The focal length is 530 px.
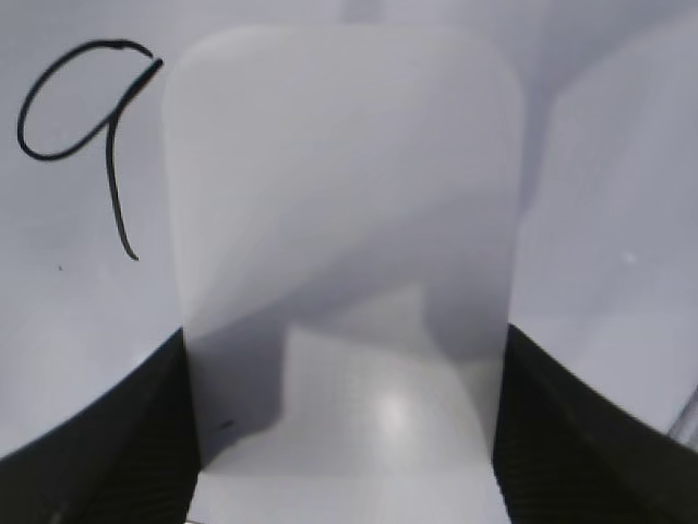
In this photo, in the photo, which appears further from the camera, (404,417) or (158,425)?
(404,417)

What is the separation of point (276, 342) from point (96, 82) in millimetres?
151

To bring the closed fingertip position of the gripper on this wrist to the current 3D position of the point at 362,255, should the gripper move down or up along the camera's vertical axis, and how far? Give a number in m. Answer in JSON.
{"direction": "up", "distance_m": 0.023}

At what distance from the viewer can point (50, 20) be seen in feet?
0.64

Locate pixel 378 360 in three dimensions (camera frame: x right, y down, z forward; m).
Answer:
(0.005, 0.023, 0.105)

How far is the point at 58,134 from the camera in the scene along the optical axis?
0.681ft

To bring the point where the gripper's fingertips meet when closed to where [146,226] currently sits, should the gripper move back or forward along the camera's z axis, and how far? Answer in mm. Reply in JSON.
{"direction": "forward", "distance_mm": 98}

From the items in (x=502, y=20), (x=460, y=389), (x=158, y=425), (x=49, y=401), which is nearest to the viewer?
(x=158, y=425)

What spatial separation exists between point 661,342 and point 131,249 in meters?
0.22

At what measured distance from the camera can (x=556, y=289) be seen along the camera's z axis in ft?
0.74

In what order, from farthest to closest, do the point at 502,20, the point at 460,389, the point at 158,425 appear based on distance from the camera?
the point at 502,20, the point at 460,389, the point at 158,425

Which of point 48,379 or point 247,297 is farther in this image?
point 48,379

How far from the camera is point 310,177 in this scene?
95 millimetres

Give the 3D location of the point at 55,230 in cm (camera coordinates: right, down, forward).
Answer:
(-12.0, -0.4, 21.9)

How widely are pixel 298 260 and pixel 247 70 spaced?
34 mm

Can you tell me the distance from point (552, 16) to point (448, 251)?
0.468 feet

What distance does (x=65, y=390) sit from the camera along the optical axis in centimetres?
24.1

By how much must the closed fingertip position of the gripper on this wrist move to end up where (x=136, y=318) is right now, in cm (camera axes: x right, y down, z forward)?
(-9.1, 0.7, 10.9)

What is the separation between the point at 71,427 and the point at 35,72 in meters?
0.17

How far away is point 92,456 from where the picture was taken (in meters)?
0.07

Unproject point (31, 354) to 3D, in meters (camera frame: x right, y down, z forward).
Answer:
(-0.140, 0.049, 0.236)

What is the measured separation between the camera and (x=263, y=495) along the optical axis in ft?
0.38

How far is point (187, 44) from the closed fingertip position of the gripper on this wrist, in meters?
0.14

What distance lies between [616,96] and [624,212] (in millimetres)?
45

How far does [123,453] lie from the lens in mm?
74

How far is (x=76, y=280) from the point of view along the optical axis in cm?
22.5
